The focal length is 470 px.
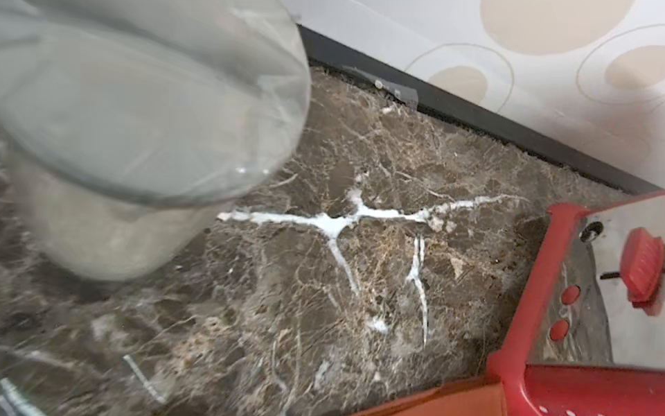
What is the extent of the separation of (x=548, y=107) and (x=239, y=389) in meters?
0.34

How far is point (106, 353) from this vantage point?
0.24 metres

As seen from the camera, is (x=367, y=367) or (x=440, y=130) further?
(x=440, y=130)

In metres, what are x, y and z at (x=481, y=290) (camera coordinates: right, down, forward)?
(0.114, 0.059, 0.338)

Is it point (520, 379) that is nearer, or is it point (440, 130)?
point (520, 379)

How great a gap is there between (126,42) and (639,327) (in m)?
0.27

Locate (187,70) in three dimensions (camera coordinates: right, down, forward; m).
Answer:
(-0.030, -0.028, 0.118)

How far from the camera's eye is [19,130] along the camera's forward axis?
0.10m

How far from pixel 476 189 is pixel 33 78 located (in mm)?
302

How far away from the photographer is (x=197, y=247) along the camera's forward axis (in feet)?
0.86

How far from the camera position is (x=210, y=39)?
0.12m

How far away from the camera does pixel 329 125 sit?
0.31 m

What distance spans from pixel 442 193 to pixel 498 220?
0.06 meters

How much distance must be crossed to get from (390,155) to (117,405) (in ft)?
0.66

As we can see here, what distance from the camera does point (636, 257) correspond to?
0.25 meters

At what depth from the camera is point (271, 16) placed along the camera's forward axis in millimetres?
129

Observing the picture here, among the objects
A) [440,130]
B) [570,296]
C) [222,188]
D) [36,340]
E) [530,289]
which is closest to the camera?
[222,188]

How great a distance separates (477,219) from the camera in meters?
0.35

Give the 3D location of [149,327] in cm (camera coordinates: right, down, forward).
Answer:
(-8.3, 5.5, 24.7)

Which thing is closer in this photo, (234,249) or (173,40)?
(173,40)

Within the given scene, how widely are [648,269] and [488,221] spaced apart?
5.22 inches

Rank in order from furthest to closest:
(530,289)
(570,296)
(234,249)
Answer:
(530,289) > (570,296) > (234,249)

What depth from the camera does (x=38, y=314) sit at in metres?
0.23
